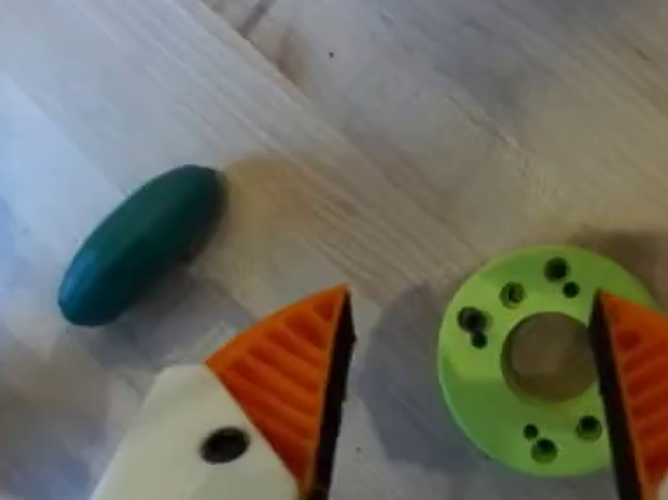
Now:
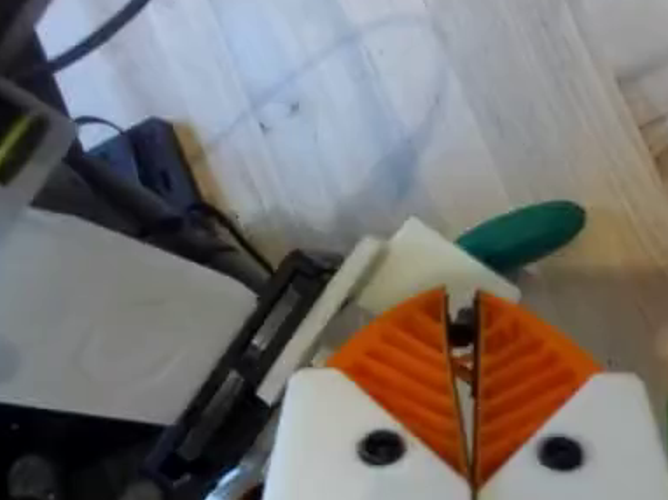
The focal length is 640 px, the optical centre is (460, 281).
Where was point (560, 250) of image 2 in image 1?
[215, 237]
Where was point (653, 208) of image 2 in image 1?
[299, 126]
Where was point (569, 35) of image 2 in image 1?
out of view
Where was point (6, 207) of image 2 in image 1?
out of view
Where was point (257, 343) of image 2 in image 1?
out of view
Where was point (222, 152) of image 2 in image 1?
out of view
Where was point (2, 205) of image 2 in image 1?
out of view
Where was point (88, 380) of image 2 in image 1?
out of view
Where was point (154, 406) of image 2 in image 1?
out of view
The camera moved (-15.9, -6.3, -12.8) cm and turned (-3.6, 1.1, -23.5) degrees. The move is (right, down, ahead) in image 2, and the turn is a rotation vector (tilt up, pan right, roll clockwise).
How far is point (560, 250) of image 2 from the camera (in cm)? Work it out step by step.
Same point in image 1: (215, 237)
Lens distortion: small
Corrected for the turn = (215, 237) rotated by (3.6, -1.1, 23.5) degrees = (245, 98)
Shift in x = 245 - 560 = -315 px
Pixels from centre = 245 - 460 = -215 px
Depth = (focal length * move right - pixels from centre * move ahead) / shift = (640 * (-15.9) - (-215) * (-12.8)) / (-315) = (-10176 - 2752) / (-315) = -12928 / (-315) = 41.0 cm
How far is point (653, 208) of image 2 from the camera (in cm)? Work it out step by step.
Same point in image 1: (299, 126)
Lens distortion: small
Corrected for the turn = (299, 126) rotated by (3.6, -1.1, 23.5) degrees = (368, 27)
Shift in x = 368 - 653 = -285 px
Pixels from centre = 368 - 460 = -92 px
Depth = (focal length * move right - pixels from centre * move ahead) / shift = (640 * (-15.9) - (-92) * (-12.8)) / (-285) = (-10176 - 1177.6) / (-285) = -11353.6 / (-285) = 39.8 cm
